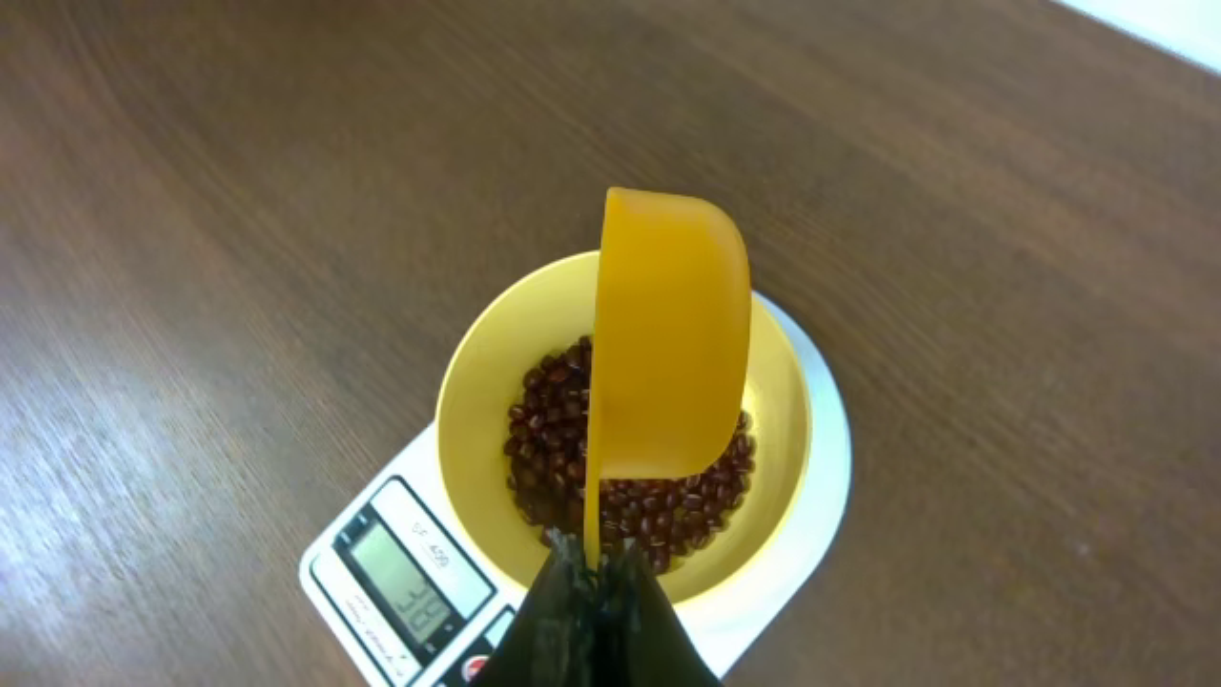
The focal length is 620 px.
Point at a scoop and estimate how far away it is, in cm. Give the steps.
Pixel: (672, 317)
Edges: (592, 376), (743, 386)
Apparent size = sqrt((743 - 592)^2 + (386 - 376)^2) = 151 px
Actual size: about 2.9 cm
Distance from the camera = focal length * actual size / apparent size = 620 * 2.9 / 151 = 11.9 cm
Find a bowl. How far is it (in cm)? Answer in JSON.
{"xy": [531, 323], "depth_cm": 23.2}
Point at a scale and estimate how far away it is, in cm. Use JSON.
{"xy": [413, 600], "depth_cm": 24.7}
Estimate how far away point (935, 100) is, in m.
0.331
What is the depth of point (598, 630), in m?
0.074
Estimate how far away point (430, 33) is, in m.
0.401
